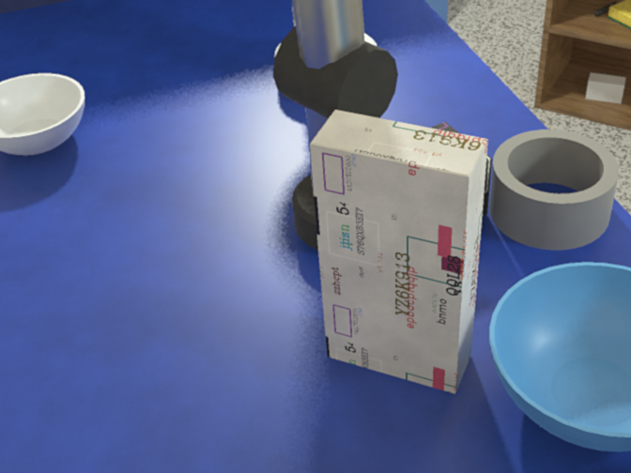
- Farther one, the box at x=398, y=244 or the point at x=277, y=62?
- the point at x=277, y=62
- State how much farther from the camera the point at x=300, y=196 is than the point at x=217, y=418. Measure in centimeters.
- 11.9 cm
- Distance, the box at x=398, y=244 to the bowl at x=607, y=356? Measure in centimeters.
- 19.0 cm
